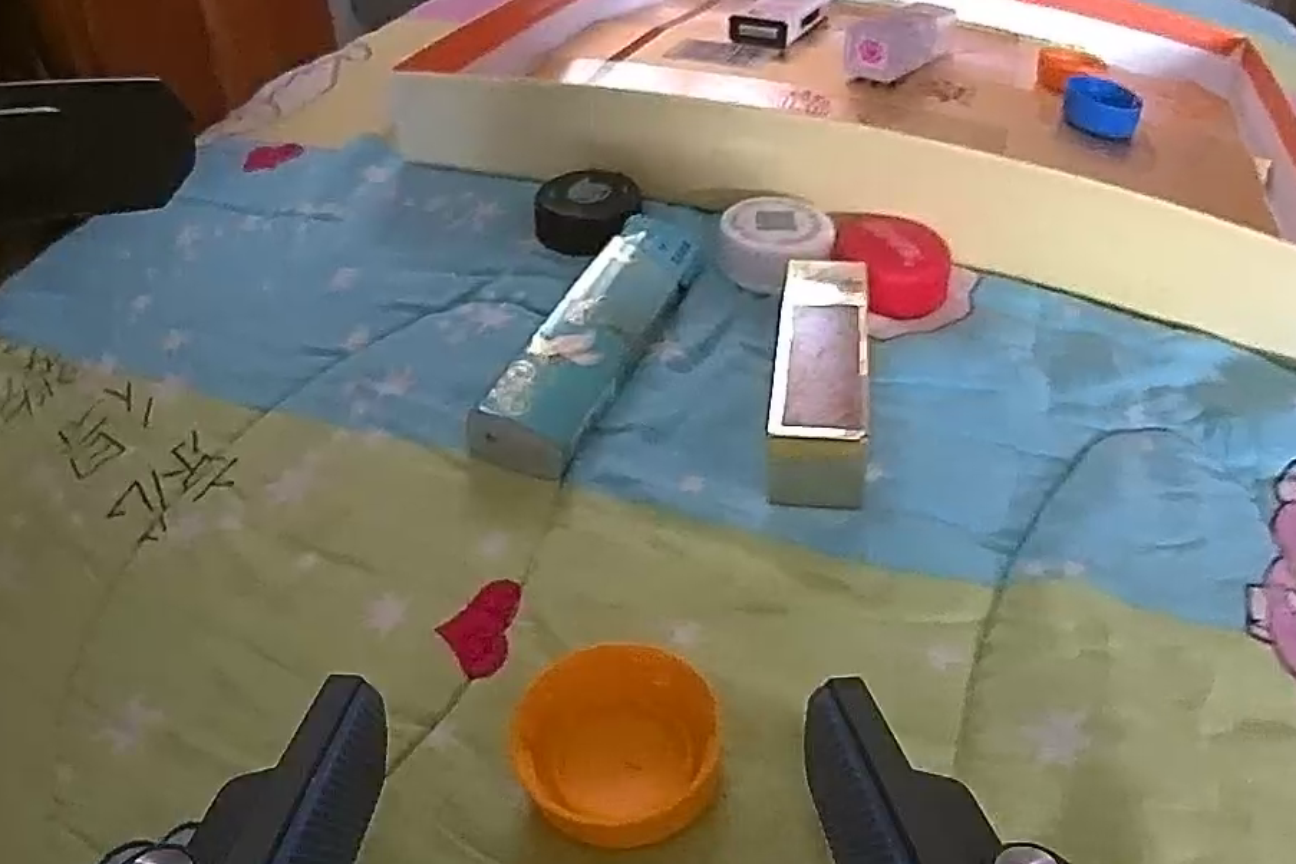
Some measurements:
[request] How far from the camera would you say the orange cap at pixel [614, 739] is? Use centimeters. Return JSON.
[reply] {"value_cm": 12.9}
[request] How far from the camera would you say the red cap at pixel [909, 267] is? Use centimeters. Return JSON.
[reply] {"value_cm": 20.0}
[request] How far from the camera would you say the white cap at pixel [774, 228] is? Use centimeters. Return JSON.
[reply] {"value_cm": 21.3}
[request] How far from the camera would you say the cartoon quilt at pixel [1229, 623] is? Use centimeters. Return JSON.
[reply] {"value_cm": 13.4}
[request] Does the orange cap at pixel [614, 739] measure wider than 1.3 cm across? Return JSON.
[reply] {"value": true}
[request] Teleop here, how wide is the white cap at pixel [774, 228] so I can set the jaws? Use centimeters. Return JSON.
[reply] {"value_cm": 2.8}
